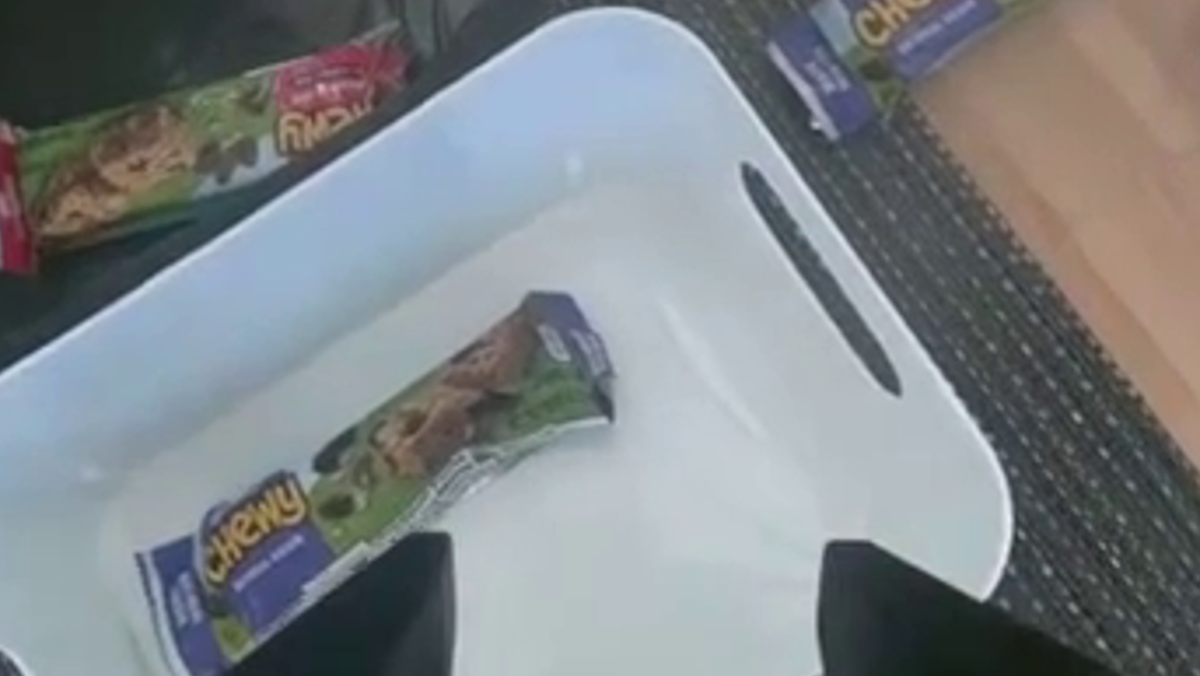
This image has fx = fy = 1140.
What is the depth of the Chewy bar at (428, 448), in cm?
28.7
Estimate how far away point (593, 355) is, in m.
0.281
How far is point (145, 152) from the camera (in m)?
0.296
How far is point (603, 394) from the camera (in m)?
0.271
